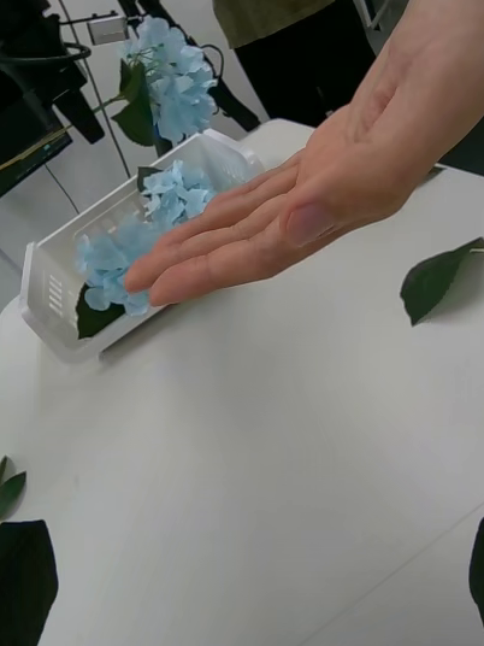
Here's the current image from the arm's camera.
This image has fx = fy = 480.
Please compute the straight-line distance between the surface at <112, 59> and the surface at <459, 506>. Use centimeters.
My estimate is 215.2 cm.
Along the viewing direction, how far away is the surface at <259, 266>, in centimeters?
It's roughly 18.6 cm from the lens.
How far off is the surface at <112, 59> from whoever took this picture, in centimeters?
Close to 193.9 cm.
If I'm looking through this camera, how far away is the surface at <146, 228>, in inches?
About 23.8 in from the camera.
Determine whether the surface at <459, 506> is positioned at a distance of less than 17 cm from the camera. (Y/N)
N
